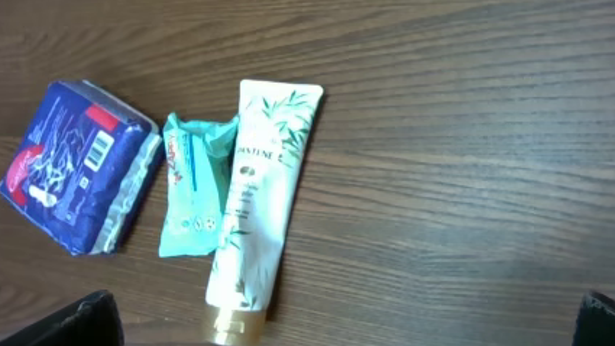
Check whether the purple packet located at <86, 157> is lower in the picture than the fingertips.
No.
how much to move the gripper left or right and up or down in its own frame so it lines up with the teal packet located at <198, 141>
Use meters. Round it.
The gripper should go 0.13 m left and 0.09 m down.
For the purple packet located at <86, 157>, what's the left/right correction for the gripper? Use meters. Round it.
About 0.23 m left.
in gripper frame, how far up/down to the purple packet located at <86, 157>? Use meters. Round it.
It's 0.11 m down.
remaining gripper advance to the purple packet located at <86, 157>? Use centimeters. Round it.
Roughly 29 cm ahead of the tips.
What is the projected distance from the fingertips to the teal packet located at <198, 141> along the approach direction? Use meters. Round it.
Estimated 0.29 m.
